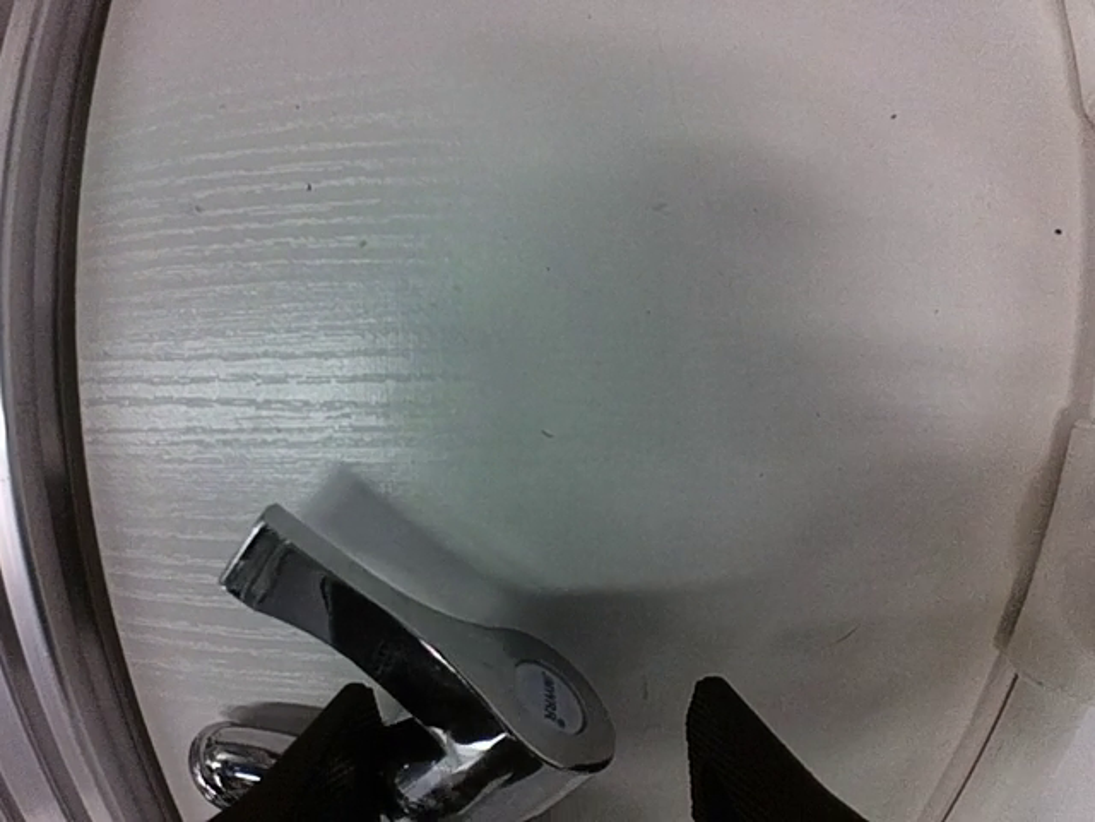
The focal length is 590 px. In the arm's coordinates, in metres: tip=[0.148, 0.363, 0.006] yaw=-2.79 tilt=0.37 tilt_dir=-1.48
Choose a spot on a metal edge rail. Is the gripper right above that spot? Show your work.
Metal edge rail: at (36, 428)
Going straight down, the gripper lands at: (548, 707)
Offset right in the image ≈ -0.103 m
Offset up in the image ≈ 0.048 m
Image right, in the arm's axes = (cos(yaw), sin(yaw)) = (cos(-2.79), sin(-2.79)) = (-0.939, -0.344)
Image up, in the arm's axes = (-sin(yaw), cos(yaw)) = (0.344, -0.939)
Move = offset right × image right + offset up × image up = -0.103 × (-0.939, -0.344) + 0.048 × (0.344, -0.939) = (0.113, -0.010) m
Target = tip + move = (0.148, 0.363) + (0.113, -0.010) = (0.261, 0.353) m
Distance to move = √(0.113² + (-0.010)²) = 0.113 m
Lined up (within 0.02 m)? 0.113 ≥ 0.02, so no
